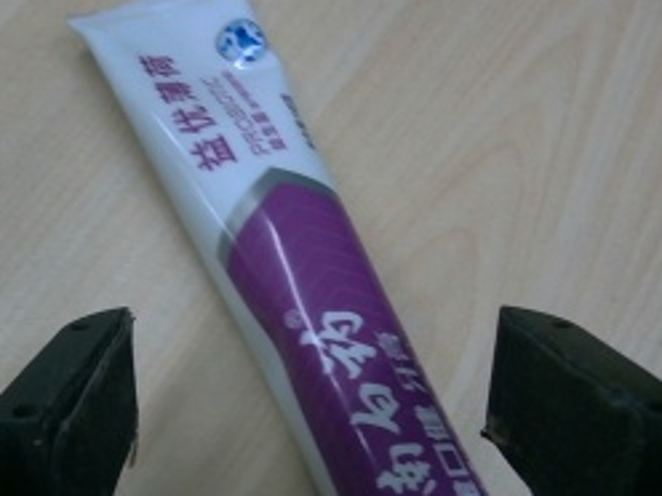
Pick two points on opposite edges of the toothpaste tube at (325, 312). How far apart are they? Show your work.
Physical span ≈ 3.0 cm
Opposite edges: (251, 350), (377, 286)
Span in pixels = √((377 − 251)² + (350 − 286)²) = 141 px
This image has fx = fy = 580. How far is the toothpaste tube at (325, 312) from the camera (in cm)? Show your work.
Distance from the camera = focal length × physical span ÷ span in pixels = 580 × 3.0 ÷ 141 = 12.3 cm
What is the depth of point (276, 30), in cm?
15.9
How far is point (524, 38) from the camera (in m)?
0.169
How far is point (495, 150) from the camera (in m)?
0.157
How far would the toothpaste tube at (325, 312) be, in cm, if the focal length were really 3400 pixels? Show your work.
Distance from the camera = focal length × physical span ÷ span in pixels = 3400 × 3.0 ÷ 141 = 72.3 cm
